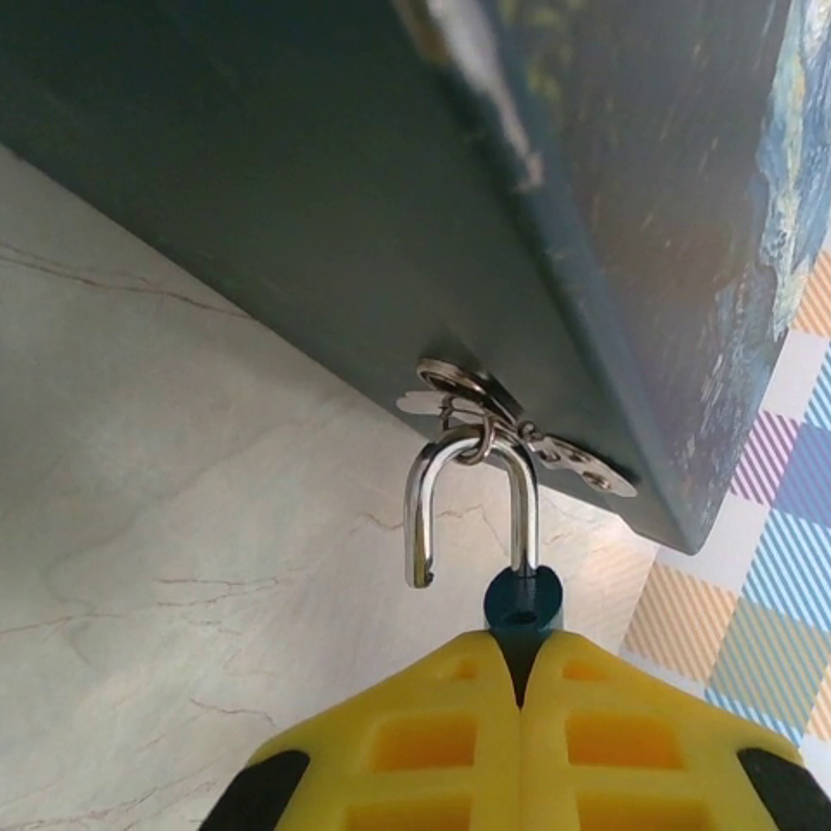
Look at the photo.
**How far ahead along the tool axis is the hasp seen at (508, 433) from the TCP? Report lengths in inches.**
0.8 inches

**What would it take, sideways and vertically, for the arm to point at the hasp seen at (508, 433)? Report lengths in inches.**
0.1 inches left; 1.1 inches up

**Next target the padlock seen at (520, 605): what gripper-frame move gets the fingertips there? Report lengths in inches.**
0.0 inches left; 0.4 inches up; 0.2 inches forward

